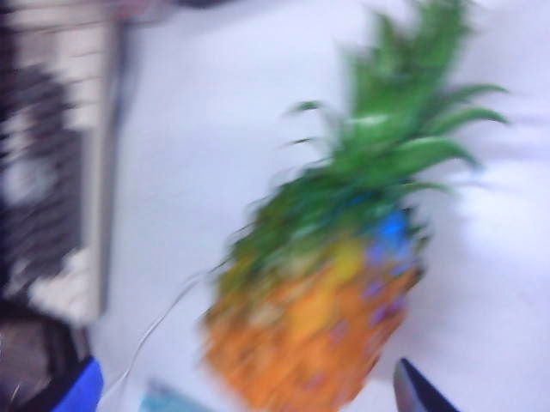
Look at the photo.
range to point (305, 155) = 281 millimetres
distance from camera to point (272, 269) = 179 millimetres
point (185, 280) depth estimate = 364 millimetres
